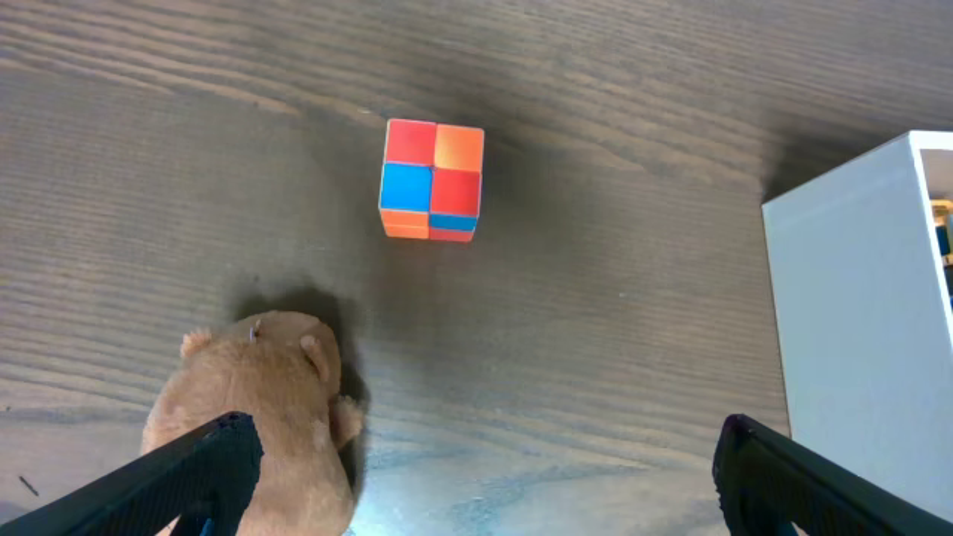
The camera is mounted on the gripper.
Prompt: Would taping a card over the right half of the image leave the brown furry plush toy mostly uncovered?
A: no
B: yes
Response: B

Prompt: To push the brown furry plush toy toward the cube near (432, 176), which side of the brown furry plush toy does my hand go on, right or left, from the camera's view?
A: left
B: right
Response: A

